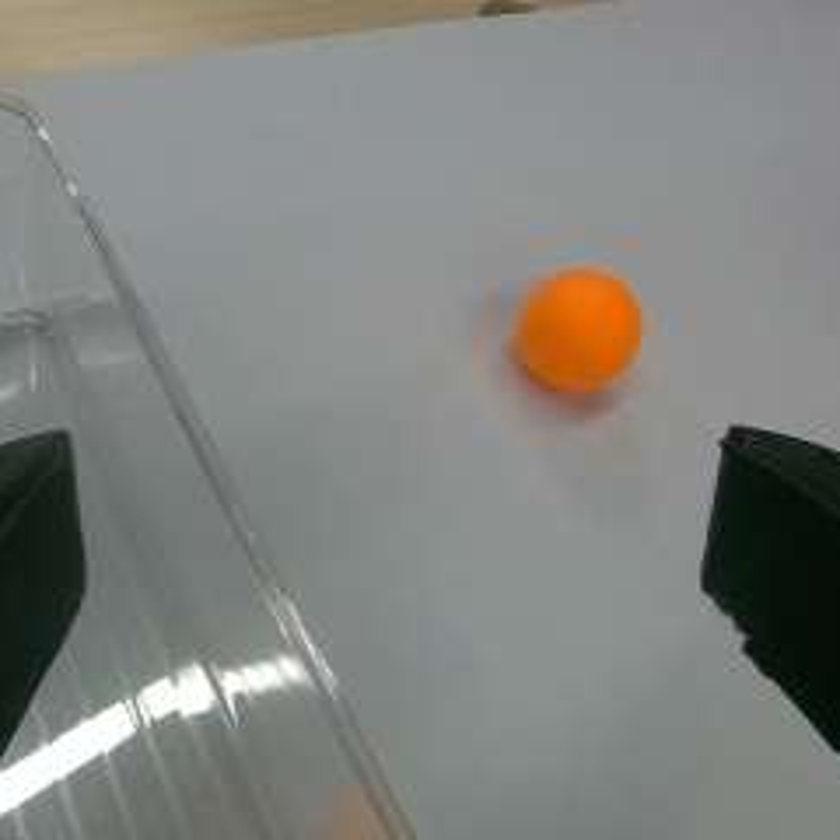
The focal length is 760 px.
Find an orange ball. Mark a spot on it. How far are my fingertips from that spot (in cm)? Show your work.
Where the fingertips would meet: pixel (383, 470), depth ≈ 11.4 cm
Orange ball: pixel (579, 341), depth ≈ 23.9 cm
Forward = object depth - fingertip depth = 23.9 - 11.4 = 12.5 cm
Right of the fingertips ≈ 7.2 cm
Down from the fingertips ≈ -3.2 cm
Total distance = sqrt(forward^2 + right^2 + down^2) = sqrt(12.5^2 + 7.2^2 + (-3.2)^2) = 14.8 cm
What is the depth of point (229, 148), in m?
0.300
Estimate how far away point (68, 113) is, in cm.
29.3
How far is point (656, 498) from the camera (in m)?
0.247
